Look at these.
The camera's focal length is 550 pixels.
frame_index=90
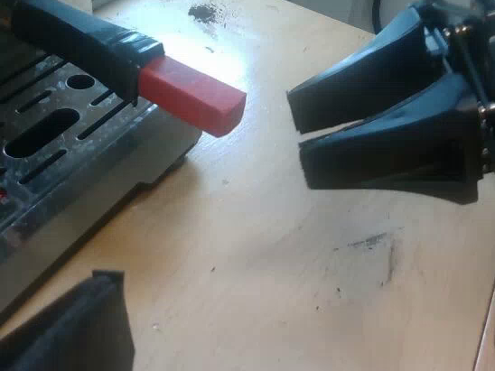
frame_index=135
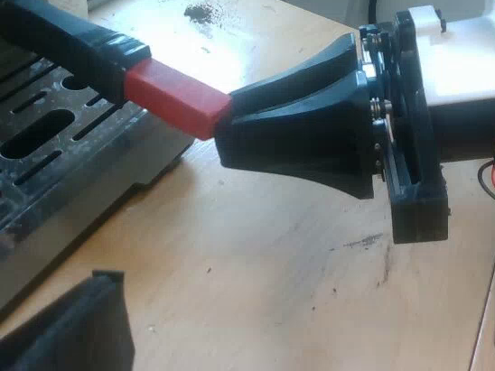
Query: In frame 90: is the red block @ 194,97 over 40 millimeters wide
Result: No
